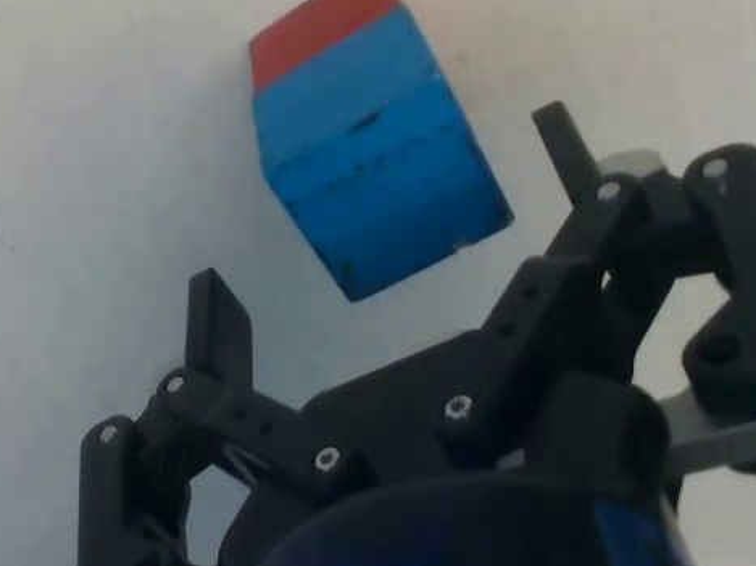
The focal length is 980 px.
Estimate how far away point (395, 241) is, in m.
0.256
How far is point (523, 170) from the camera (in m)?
0.359
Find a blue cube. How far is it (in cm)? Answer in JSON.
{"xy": [376, 168], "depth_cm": 24.4}
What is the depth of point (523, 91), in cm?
34.0
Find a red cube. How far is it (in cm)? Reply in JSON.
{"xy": [326, 24], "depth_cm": 29.2}
